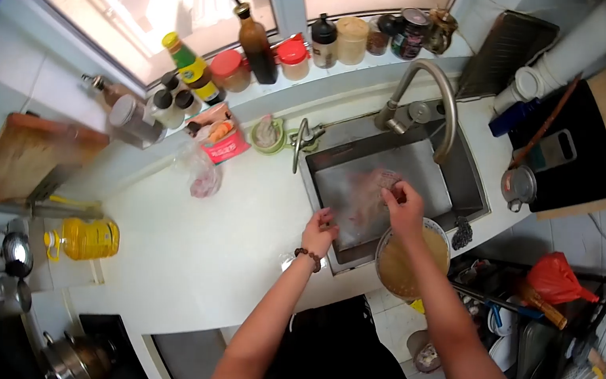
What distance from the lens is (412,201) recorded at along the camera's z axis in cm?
44.2

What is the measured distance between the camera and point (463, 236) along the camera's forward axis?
627 millimetres

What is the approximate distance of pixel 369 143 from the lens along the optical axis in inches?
30.62

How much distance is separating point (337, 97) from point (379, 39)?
0.232 m

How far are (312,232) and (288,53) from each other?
0.421 metres

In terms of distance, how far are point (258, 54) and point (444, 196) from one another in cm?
85.4

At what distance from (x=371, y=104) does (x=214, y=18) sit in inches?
45.68

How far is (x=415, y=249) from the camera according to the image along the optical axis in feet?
1.358

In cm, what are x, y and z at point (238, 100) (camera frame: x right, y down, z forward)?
(-17.8, -24.2, 61.9)

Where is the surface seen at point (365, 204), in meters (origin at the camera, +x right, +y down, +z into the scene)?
(0.146, 0.035, 0.558)

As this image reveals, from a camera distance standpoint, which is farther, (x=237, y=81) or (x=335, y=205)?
(x=335, y=205)

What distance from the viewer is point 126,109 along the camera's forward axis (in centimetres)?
45.9

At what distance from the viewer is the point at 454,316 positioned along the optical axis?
312 mm

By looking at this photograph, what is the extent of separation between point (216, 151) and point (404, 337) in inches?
61.26

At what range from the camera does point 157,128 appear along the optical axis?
0.577 m

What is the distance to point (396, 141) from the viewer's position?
0.832 meters

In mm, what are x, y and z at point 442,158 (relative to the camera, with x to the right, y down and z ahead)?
(263, -62, 405)

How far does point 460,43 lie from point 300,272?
86.9 cm

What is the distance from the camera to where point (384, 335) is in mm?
1345
